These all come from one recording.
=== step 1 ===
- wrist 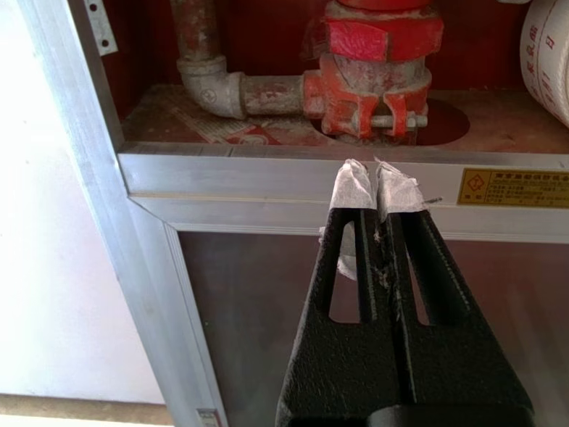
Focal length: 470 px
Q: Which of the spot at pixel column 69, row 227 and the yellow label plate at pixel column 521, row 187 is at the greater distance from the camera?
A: The spot at pixel column 69, row 227
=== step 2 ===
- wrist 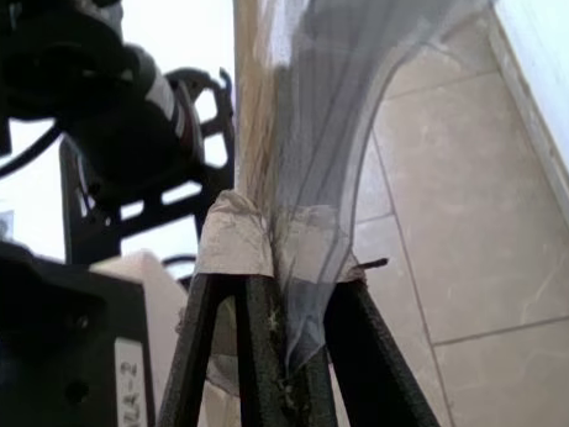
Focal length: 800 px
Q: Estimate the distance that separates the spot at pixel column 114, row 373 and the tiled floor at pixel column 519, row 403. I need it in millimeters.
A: About 1245 mm
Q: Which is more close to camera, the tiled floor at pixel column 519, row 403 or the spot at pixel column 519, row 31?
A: The tiled floor at pixel column 519, row 403
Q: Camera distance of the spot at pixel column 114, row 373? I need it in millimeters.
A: About 256 mm
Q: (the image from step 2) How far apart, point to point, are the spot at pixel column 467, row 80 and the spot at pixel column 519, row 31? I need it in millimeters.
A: About 208 mm
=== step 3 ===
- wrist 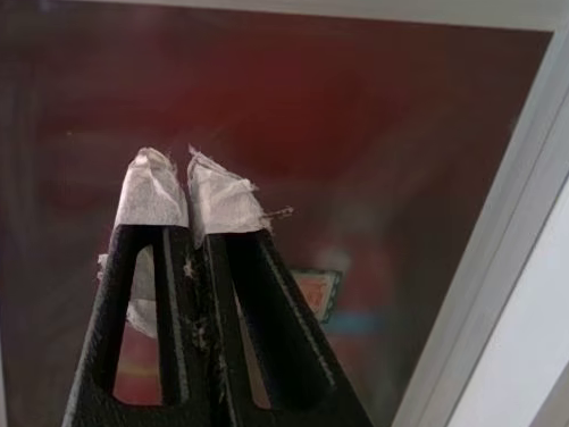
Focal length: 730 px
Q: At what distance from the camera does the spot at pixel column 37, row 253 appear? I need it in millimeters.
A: About 863 mm
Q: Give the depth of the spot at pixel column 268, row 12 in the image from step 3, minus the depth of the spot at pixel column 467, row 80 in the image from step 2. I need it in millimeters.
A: -1112 mm
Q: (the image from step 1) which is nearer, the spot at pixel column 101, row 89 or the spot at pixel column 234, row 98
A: The spot at pixel column 101, row 89
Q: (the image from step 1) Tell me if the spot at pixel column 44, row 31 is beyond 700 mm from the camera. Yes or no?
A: No
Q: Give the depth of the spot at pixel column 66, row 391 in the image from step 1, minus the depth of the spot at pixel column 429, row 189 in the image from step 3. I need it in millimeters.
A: 220 mm
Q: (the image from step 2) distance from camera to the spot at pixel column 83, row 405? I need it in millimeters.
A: About 245 mm
